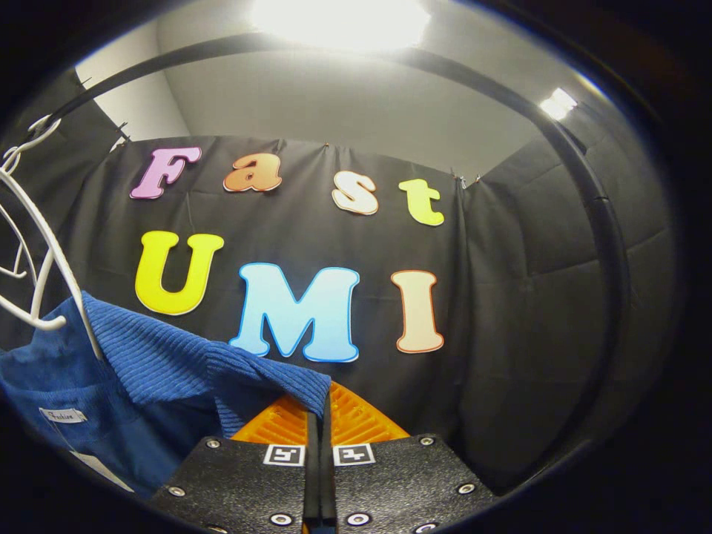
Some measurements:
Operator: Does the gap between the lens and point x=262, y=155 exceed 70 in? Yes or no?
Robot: no
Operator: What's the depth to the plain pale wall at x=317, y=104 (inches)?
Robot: 70.7 in
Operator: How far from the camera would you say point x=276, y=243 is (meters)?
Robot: 0.693 m
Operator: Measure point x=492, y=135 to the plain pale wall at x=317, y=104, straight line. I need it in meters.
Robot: 1.901 m
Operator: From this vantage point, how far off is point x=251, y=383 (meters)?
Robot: 0.113 m
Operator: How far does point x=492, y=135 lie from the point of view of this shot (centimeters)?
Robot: 194.0 cm
